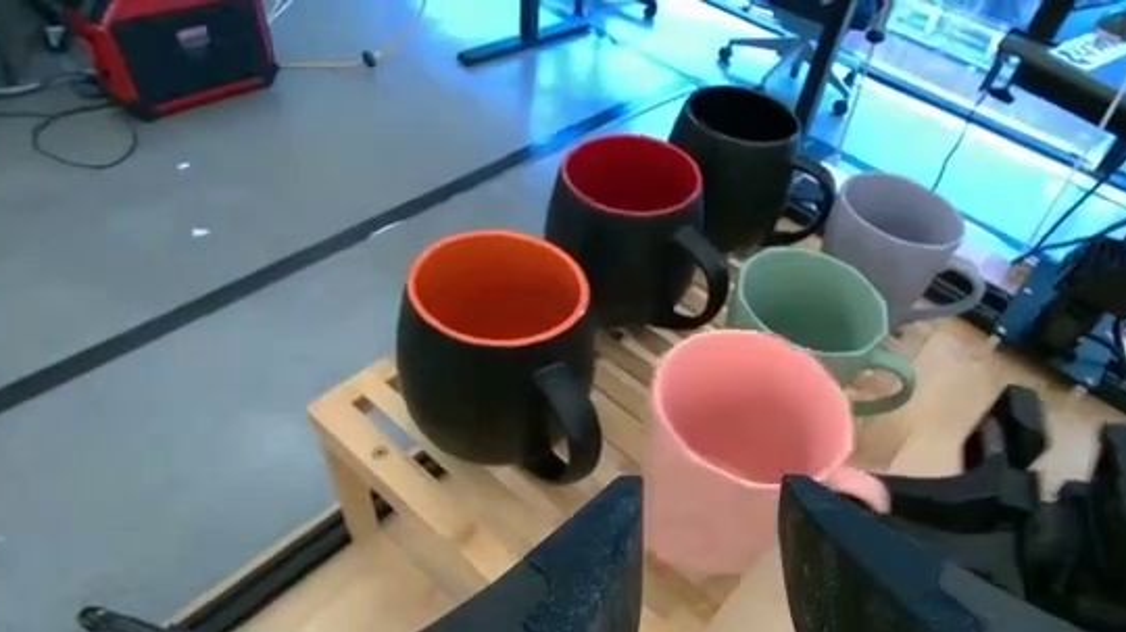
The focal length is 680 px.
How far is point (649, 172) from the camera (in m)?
0.443
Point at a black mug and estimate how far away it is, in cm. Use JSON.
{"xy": [620, 249], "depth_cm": 40.6}
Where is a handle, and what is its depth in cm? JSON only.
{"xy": [689, 238], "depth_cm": 40.9}
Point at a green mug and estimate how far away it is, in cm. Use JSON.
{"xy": [810, 301], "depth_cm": 41.4}
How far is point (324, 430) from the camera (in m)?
0.397
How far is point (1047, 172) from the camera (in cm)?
280.1
